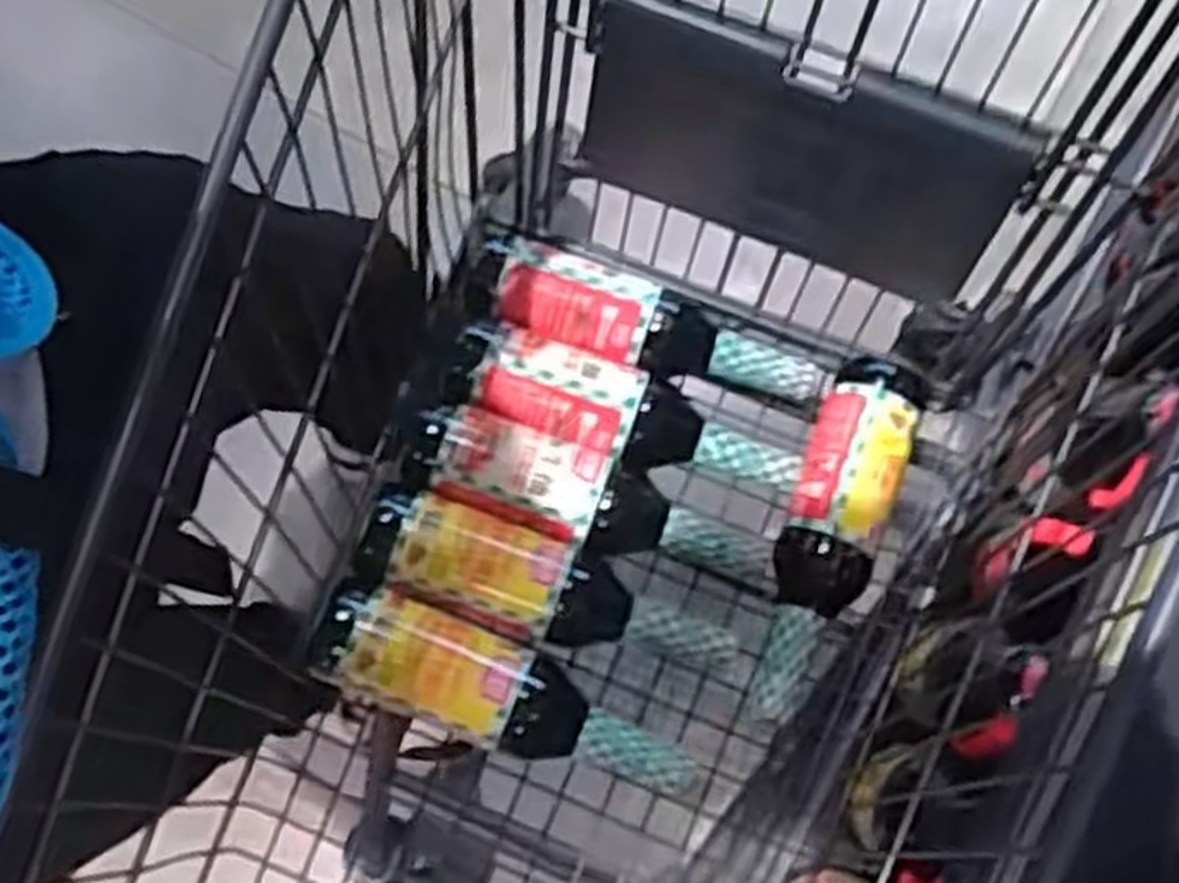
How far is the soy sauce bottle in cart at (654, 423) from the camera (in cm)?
83.6
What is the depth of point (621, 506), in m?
0.779
